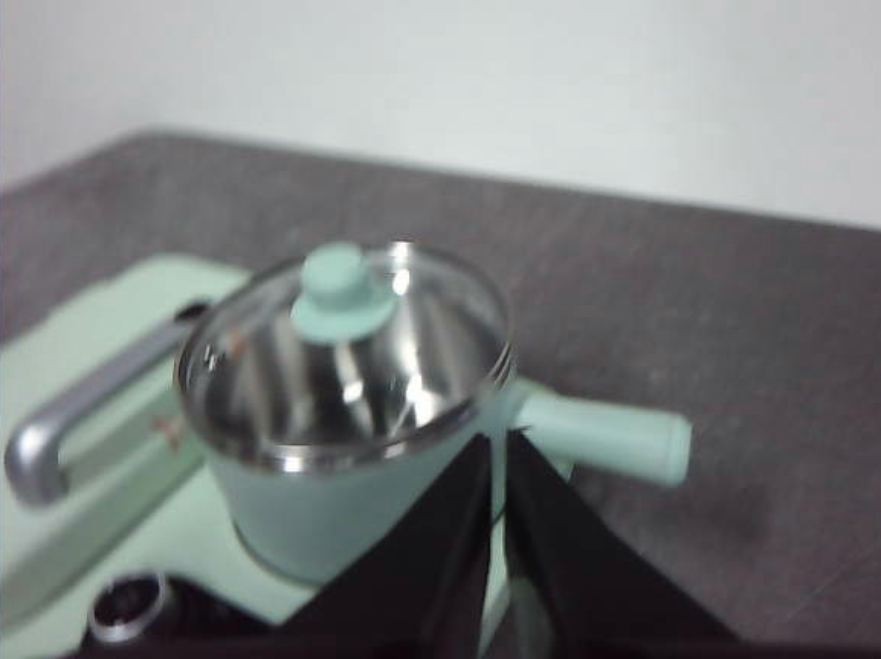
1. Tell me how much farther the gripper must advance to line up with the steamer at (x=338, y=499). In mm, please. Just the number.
127
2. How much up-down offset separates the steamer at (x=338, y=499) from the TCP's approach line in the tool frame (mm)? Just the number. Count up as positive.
-109
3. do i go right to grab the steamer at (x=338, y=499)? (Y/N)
N.
